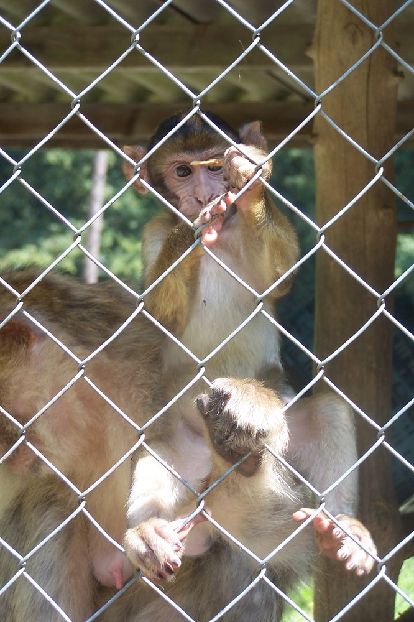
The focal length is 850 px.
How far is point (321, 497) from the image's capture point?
240 centimetres

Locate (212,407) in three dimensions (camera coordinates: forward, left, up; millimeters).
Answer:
(2557, -18, -290)

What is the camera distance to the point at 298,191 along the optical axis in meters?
13.6

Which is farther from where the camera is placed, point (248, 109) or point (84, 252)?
point (248, 109)

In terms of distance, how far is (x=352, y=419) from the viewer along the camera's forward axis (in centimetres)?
307

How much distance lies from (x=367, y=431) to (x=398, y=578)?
72 cm

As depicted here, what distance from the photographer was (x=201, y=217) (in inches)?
97.9

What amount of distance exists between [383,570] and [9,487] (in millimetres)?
1707

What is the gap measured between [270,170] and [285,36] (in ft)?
6.09

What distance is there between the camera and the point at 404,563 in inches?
195

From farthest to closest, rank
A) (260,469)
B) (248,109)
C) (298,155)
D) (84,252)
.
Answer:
(298,155) → (248,109) → (260,469) → (84,252)

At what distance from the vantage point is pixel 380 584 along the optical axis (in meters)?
3.75

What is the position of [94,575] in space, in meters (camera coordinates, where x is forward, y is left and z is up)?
(3.50, 0.46, -1.09)

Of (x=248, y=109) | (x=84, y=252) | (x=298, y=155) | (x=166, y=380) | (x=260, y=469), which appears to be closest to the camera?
(x=84, y=252)

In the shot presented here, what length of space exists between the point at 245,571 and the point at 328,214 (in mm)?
1593

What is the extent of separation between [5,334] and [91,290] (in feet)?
1.56

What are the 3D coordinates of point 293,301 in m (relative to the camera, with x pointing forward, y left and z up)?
(5.53, -0.57, 0.06)

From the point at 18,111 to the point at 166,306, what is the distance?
2.47 m

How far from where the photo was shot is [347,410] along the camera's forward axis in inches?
121

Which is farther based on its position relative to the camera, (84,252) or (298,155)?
(298,155)

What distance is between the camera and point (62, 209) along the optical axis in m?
14.7

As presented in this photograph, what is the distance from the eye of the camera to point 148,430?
330cm
